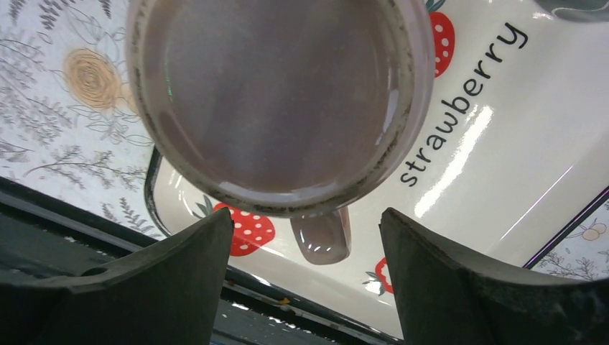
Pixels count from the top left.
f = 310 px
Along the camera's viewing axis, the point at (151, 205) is 23 centimeters out.
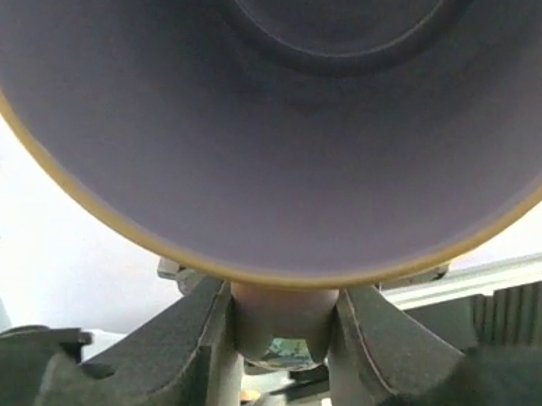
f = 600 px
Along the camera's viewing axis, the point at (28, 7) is 9 centimeters out.
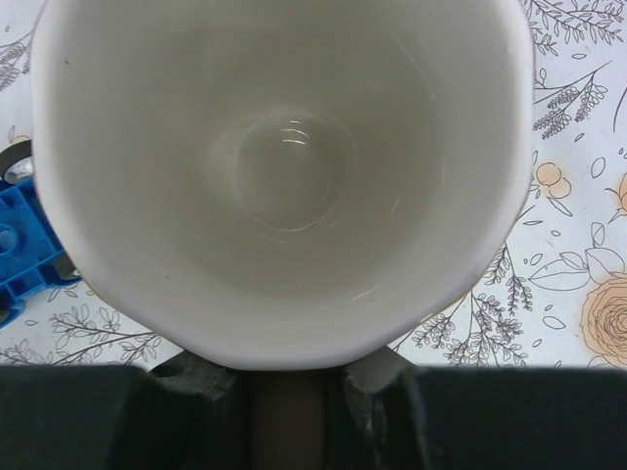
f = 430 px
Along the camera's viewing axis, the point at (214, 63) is 11 centimeters out.
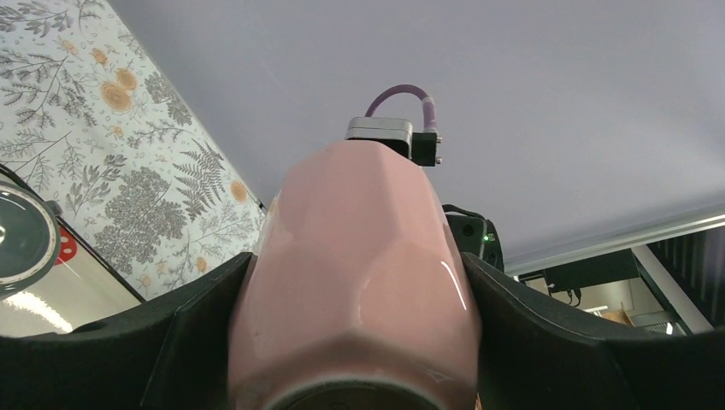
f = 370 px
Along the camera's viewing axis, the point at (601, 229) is 78 centimeters out.
